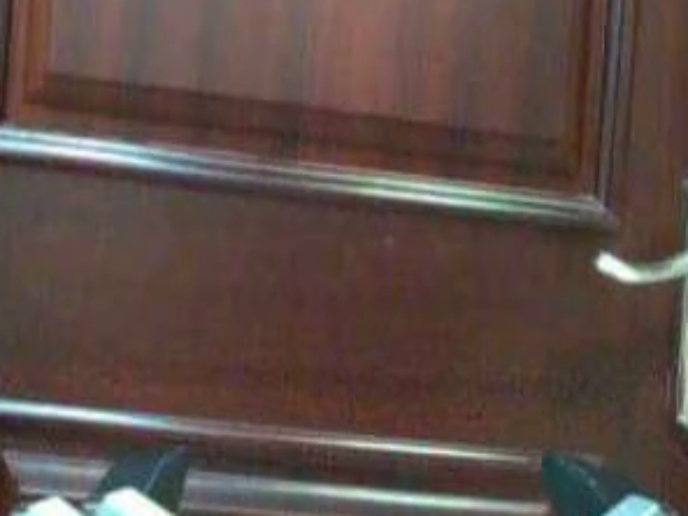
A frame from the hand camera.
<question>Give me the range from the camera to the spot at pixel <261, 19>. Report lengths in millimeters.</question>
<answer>495 mm.</answer>
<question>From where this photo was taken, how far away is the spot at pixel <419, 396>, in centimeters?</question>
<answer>51.4 cm.</answer>
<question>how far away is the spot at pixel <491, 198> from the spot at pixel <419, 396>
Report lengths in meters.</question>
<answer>0.112 m.</answer>
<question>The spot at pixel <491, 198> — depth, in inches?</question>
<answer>20.2 in.</answer>
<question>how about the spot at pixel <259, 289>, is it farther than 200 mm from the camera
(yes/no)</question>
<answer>Yes.</answer>
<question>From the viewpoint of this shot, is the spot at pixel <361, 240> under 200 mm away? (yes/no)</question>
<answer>No.</answer>
